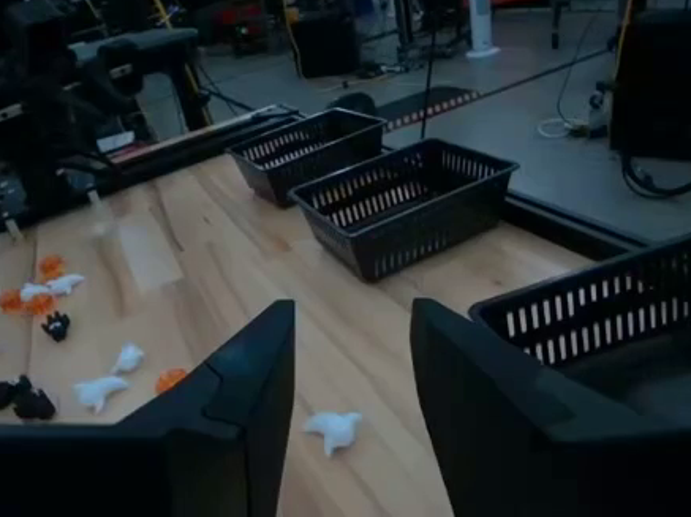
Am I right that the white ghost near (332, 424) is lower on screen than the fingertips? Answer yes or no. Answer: Yes.
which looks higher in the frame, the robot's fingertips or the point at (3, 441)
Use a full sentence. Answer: In the frame, the robot's fingertips appear higher than the point at (3, 441).
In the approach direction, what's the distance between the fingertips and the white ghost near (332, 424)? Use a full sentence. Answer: In the gripper's forward direction, the gap from the tips to the white ghost near (332, 424) measures 130 millimeters.
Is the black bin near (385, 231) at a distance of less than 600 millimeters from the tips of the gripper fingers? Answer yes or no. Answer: Yes.
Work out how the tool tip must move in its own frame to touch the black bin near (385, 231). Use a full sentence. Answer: In the gripper frame, the offset from the fingertips to the black bin near (385, 231) is 46 millimeters right, 71 millimeters down and 246 millimeters forward.
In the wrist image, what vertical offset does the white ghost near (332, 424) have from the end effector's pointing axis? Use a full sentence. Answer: In the tool frame, the up-or-down offset from the tool line to the white ghost near (332, 424) is 140 millimeters down.
